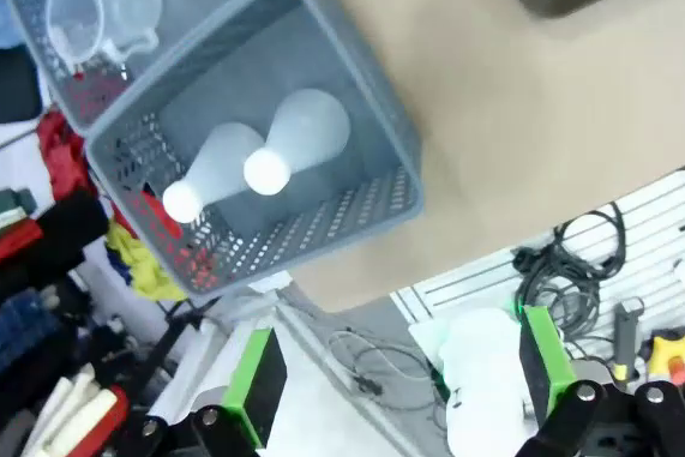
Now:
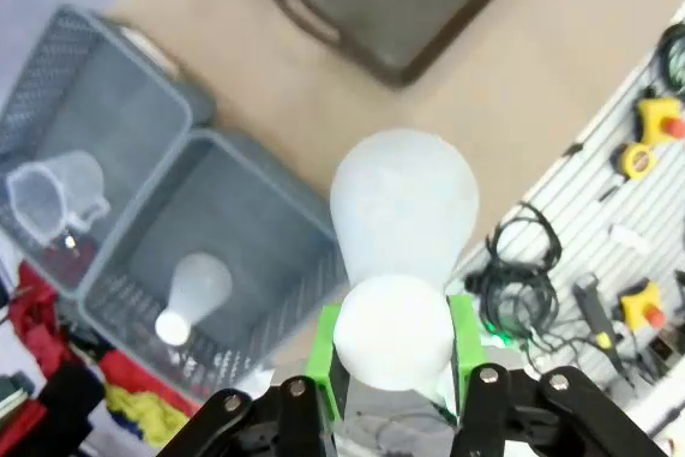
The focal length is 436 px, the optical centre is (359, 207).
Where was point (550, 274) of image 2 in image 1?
[602, 282]
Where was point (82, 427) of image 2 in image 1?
[74, 257]
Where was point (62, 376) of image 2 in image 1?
[70, 202]
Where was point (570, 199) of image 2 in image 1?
[655, 214]
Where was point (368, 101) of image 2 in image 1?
[498, 19]
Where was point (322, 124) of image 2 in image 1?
[435, 24]
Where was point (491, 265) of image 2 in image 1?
[550, 248]
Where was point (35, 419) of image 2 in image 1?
[26, 240]
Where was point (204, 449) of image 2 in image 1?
on the gripper
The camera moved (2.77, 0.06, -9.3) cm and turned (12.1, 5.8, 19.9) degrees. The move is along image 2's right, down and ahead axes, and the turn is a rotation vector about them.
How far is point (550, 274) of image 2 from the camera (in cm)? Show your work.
Match in image 1: (602, 282)
Lens distortion: too large to triangulate
Depth ≈ 75.0 cm
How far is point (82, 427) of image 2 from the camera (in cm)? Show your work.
Match in image 1: (74, 257)
Lens distortion: too large to triangulate
Depth ≈ 125.3 cm
